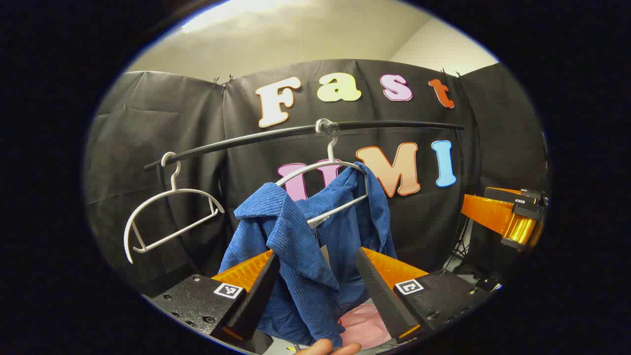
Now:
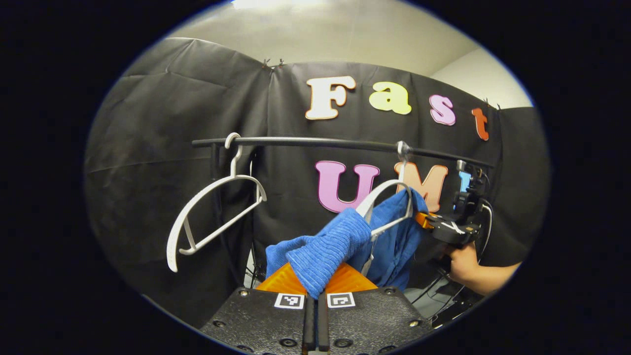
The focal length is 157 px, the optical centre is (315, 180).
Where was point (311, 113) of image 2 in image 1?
[263, 120]
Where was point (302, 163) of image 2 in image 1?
[267, 171]
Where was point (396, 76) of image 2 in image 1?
[341, 66]
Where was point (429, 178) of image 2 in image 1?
[398, 158]
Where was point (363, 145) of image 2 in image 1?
[276, 133]
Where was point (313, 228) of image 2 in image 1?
hidden
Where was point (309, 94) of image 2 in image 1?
[259, 103]
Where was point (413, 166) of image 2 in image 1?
[377, 149]
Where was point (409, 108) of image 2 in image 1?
[359, 93]
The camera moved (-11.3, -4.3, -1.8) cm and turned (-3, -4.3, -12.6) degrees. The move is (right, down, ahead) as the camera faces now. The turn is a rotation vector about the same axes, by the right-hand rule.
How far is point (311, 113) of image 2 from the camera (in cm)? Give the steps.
In image 1: (263, 120)
Lens distortion: too large to triangulate
Depth ≈ 78.5 cm
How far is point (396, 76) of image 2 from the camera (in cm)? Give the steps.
In image 1: (341, 66)
Lens distortion: too large to triangulate
Depth ≈ 65.7 cm
